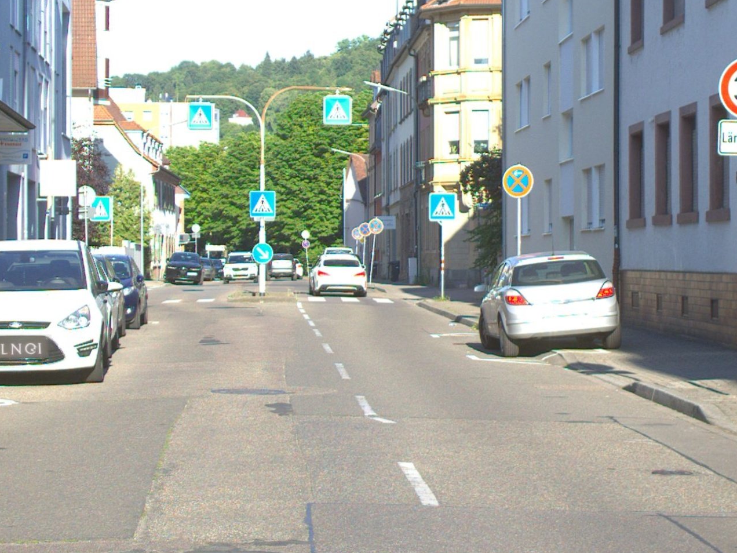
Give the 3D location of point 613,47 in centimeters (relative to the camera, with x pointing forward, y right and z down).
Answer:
(4082, 502, -466)

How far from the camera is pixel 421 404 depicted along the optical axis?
18927mm

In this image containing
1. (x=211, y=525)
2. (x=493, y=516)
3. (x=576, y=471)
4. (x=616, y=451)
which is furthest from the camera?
(x=616, y=451)

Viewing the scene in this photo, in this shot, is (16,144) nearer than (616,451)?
No

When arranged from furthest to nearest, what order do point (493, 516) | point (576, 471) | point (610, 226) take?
point (610, 226)
point (576, 471)
point (493, 516)

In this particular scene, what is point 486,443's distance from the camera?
1554cm

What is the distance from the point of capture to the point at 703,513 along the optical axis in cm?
1170

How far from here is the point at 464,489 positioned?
12.5m

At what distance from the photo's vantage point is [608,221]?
4135 cm

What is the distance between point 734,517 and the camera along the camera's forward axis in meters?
11.6

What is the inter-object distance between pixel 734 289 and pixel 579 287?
2.50 metres

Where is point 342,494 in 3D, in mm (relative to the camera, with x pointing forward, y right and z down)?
(11890, -156, 1296)

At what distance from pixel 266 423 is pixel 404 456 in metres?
2.53

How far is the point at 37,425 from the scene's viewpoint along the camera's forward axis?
55.8 ft

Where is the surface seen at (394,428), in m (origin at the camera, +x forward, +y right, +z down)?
(16.49, 0.21, 1.25)

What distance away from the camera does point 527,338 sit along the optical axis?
2842 centimetres

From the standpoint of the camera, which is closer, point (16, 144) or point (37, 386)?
point (37, 386)

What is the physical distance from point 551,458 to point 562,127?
3316cm

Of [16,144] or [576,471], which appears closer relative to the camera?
[576,471]

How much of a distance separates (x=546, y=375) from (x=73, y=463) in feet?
38.0

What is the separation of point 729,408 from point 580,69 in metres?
27.5

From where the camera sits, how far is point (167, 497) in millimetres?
11658

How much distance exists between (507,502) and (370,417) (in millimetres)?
5735
